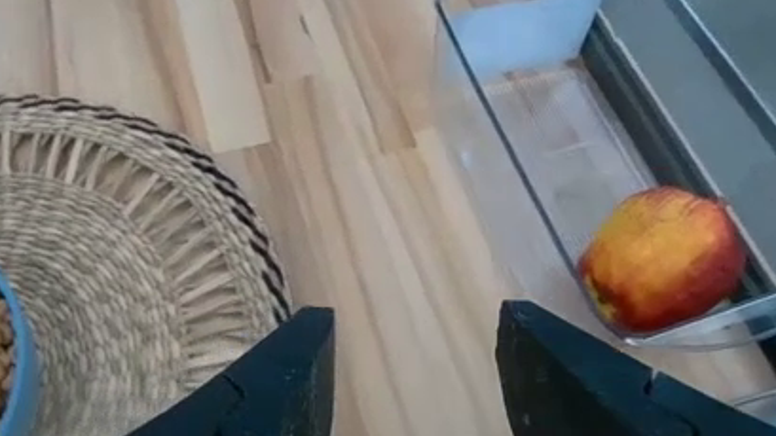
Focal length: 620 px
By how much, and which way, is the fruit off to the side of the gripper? right 14.8 cm
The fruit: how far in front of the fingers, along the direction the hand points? about 20.3 cm
